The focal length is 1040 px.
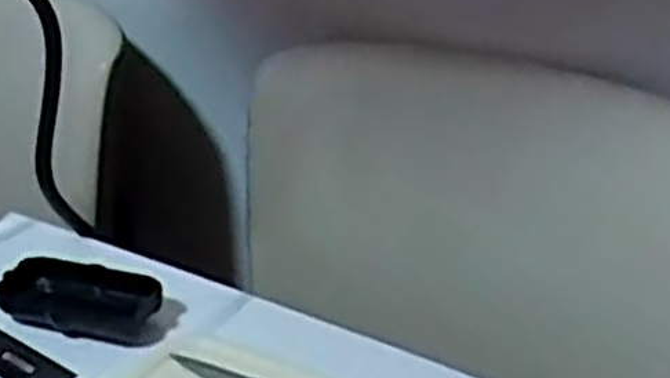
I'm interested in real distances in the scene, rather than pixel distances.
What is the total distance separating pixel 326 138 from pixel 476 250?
152 millimetres

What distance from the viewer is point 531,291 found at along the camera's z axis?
837 millimetres

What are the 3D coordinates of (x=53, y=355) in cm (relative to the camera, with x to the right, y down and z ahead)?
(-17.3, 10.2, 62.1)

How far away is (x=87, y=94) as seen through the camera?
2.918 ft

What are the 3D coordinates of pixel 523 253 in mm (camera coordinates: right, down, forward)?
(145, 50, 819)

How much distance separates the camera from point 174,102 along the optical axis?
3.438 feet

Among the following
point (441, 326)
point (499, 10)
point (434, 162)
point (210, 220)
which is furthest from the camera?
point (210, 220)

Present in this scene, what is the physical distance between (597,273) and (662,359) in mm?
81

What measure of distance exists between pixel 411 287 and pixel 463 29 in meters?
0.282

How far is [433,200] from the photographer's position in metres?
0.842

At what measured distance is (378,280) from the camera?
2.998 feet

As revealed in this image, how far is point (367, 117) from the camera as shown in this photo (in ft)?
2.731

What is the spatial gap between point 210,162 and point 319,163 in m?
0.224

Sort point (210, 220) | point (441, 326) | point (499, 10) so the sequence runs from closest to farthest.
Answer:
point (441, 326) → point (499, 10) → point (210, 220)

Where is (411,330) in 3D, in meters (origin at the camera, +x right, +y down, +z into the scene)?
(0.067, 0.125, 0.919)

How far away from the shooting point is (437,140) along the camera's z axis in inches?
31.75

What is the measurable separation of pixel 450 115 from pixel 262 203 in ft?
0.716

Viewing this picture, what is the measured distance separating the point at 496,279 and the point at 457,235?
0.048 m

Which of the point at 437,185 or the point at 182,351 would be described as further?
the point at 437,185

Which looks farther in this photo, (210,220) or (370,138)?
(210,220)

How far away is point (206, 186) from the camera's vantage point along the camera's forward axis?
3.558 ft

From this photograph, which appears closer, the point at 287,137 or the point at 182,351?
the point at 182,351

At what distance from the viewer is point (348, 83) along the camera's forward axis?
823 mm
